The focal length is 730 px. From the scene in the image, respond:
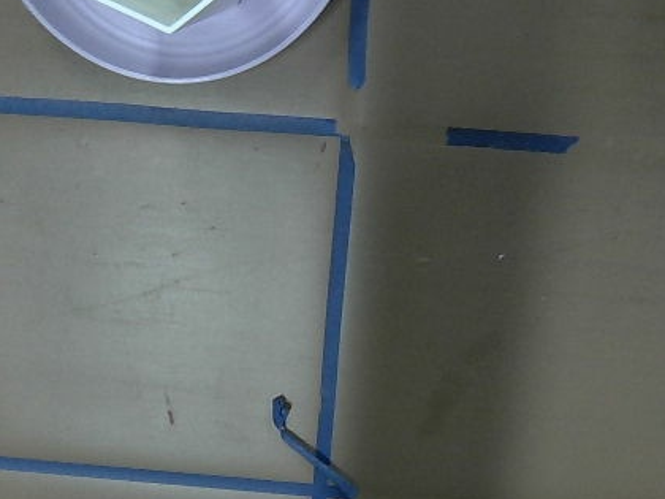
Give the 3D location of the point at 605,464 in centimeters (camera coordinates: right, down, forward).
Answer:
(17.8, 14.1, 47.9)

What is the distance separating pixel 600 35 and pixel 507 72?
53 millimetres

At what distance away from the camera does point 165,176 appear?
17.23 inches

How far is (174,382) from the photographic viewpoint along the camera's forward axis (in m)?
0.471

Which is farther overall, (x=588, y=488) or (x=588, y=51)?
(x=588, y=488)

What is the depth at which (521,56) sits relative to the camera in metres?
0.417

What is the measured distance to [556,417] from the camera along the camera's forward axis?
47.2 centimetres

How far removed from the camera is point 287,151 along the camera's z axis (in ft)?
1.419

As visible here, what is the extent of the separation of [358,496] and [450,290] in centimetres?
15.6

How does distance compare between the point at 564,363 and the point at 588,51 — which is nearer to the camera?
the point at 588,51

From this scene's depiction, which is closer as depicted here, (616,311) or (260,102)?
(260,102)

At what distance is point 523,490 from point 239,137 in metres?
0.294

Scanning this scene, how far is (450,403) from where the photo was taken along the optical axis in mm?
471

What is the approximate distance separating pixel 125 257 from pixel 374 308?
0.517 ft

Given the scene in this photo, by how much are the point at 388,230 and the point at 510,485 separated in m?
0.192

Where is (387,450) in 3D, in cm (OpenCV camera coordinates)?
(3.6, 13.3, 48.0)

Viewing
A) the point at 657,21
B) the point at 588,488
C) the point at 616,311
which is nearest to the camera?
the point at 657,21

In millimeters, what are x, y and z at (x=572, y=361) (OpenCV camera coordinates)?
(150, 71, 462)

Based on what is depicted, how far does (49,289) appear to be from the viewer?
0.456 m

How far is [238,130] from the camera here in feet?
1.411

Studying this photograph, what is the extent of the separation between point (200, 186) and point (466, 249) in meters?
0.165

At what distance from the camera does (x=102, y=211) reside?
1.455 ft

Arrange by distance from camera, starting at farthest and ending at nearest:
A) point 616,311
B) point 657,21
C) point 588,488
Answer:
1. point 588,488
2. point 616,311
3. point 657,21
